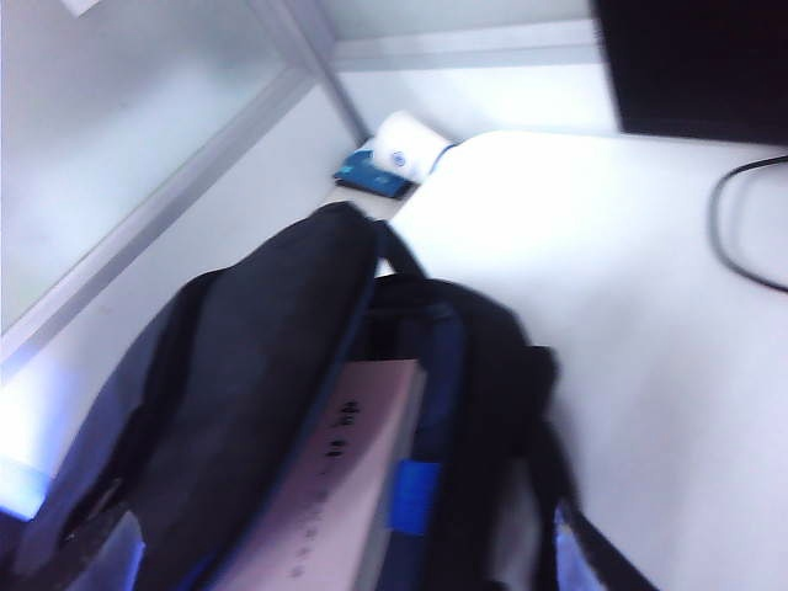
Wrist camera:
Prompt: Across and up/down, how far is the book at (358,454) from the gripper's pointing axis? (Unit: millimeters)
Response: 22 mm left and 196 mm down

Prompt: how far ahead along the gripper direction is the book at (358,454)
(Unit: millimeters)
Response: 191 mm

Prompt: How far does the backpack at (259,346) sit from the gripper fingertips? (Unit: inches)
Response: 9.2 in

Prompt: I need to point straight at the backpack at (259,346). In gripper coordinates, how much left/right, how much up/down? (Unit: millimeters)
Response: 76 mm left and 110 mm down

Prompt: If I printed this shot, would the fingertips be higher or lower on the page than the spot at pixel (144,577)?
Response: higher

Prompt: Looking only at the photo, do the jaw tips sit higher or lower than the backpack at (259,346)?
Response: lower

